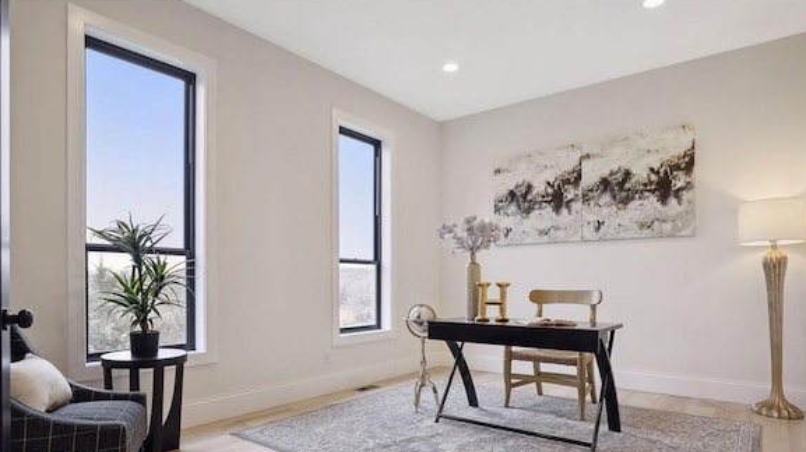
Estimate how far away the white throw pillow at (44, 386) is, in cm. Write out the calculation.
Endpoints: (9, 388), (71, 388)
Actual size ≈ 24.7 cm
Size in pixels = 71 − 9 = 62 px
Focal length ≈ 480 px
Depth = focal length × actual size ÷ size in pixels = 480 × 24.7 ÷ 62 = 191.2 cm
